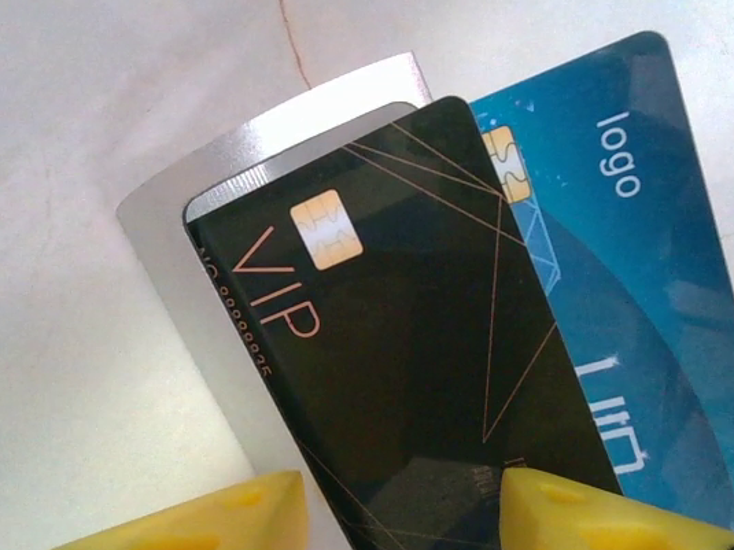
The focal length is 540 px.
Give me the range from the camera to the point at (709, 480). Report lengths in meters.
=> Approx. 0.084 meters.
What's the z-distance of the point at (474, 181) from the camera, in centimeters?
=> Approx. 8.0 centimeters.
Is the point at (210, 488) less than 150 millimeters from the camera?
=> Yes.
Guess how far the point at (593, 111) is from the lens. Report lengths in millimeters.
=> Approx. 75 millimeters.
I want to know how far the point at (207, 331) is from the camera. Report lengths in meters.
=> Approx. 0.098 meters.
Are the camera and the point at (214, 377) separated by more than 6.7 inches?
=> No.
